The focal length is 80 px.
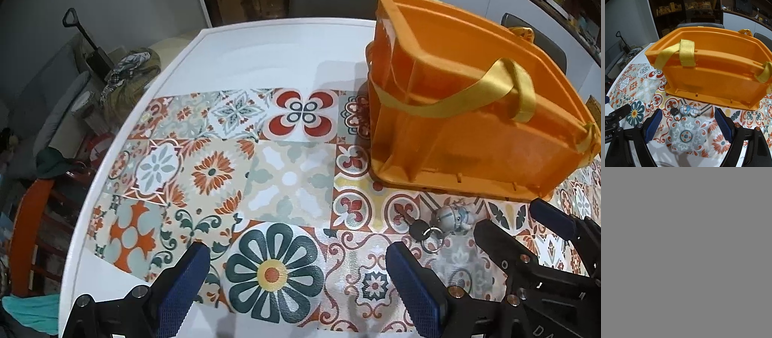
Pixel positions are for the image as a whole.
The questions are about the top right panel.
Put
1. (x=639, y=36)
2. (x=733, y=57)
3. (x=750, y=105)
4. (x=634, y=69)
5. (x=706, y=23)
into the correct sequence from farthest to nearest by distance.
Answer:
(x=639, y=36) > (x=706, y=23) > (x=634, y=69) > (x=750, y=105) > (x=733, y=57)

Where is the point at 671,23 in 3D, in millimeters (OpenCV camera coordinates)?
(-276, -981, 979)

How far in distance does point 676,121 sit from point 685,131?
0.04 metres

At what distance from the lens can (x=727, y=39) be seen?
0.20m

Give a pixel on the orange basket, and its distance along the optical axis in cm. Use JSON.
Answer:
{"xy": [712, 77], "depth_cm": 13.1}

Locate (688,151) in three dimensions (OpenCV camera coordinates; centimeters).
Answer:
(0.0, 15.7, 13.3)

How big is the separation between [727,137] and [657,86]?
25.8 cm

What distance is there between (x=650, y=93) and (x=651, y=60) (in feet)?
0.51

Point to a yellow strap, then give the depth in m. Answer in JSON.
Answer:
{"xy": [687, 52], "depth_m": 0.099}

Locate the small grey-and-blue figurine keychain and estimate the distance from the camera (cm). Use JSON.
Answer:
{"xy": [691, 109], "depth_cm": 18.0}

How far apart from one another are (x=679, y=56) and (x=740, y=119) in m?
0.21

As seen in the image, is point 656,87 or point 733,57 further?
point 656,87

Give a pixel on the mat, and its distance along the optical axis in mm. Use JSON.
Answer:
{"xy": [687, 136], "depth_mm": 158}

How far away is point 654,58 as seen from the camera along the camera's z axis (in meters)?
0.13

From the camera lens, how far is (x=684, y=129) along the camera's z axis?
169 mm

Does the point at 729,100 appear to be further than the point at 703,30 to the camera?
No

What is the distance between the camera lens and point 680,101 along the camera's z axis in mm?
220

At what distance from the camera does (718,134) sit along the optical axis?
0.495 feet

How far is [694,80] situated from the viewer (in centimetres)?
16.2

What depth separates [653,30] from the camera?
116.8 centimetres

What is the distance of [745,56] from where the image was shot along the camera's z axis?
0.729 ft
